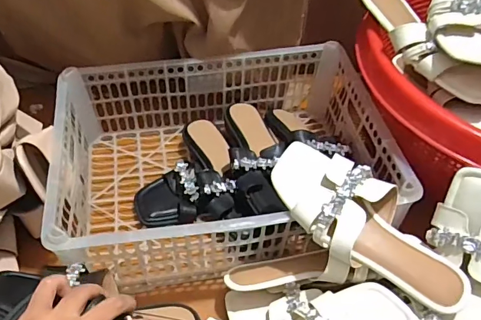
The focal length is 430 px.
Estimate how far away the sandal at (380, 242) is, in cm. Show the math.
Edges: (301, 142), (435, 311)
Physical size ≈ 23.8 cm
Size in the image = sqrt((435 - 301)^2 + (311 - 142)^2) = 216 px
Distance = focal length * physical size / size in the image = 430 * 23.8 / 216 = 47.4 cm
